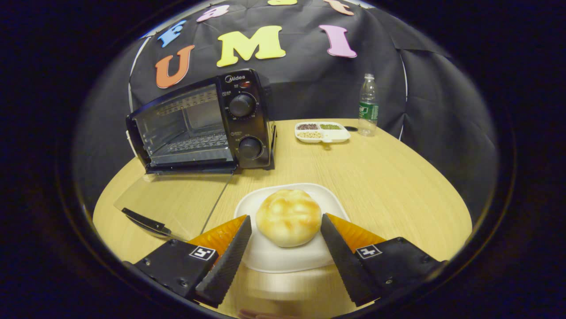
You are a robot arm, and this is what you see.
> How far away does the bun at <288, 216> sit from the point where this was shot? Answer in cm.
Roughly 12.7 centimetres from the viewpoint.
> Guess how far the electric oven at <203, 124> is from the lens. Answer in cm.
It's about 40.4 centimetres away.
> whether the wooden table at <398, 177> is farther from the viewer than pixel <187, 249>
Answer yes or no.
yes
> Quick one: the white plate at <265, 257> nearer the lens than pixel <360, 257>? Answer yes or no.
no
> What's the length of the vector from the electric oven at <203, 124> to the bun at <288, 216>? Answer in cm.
I'd say 44.1 centimetres.
